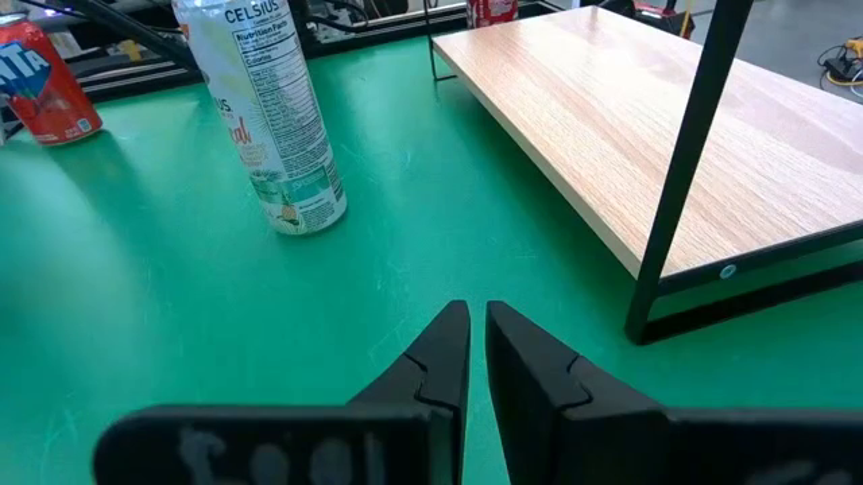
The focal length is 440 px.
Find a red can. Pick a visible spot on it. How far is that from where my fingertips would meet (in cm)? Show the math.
Where the fingertips would meet: at (477, 319), depth ≈ 10.9 cm
Red can: at (41, 89), depth ≈ 44.7 cm
Ahead = object depth - fingertip depth = 44.7 - 10.9 = 33.8 cm
Right of the fingertips ≈ -41.5 cm
Down from the fingertips ≈ -17.8 cm
Straight-line distance = √(ahead² + right² + down²) = √(33.8² + (-41.5)² + (-17.8)²) = 56.4 cm
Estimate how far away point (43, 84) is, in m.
0.447
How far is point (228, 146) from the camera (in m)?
0.440
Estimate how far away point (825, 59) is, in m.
2.459
